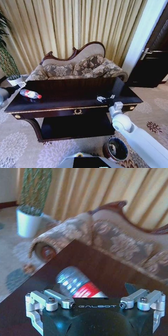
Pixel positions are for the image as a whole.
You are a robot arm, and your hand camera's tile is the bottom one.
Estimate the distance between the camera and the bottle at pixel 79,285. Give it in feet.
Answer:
1.0 ft
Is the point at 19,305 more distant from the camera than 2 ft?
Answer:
No
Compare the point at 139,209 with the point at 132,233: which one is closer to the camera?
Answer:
The point at 132,233
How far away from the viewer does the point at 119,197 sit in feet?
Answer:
6.7 ft
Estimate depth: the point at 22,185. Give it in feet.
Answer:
7.8 ft
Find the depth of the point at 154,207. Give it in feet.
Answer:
6.3 ft
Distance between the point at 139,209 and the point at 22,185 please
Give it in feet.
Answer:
6.5 ft
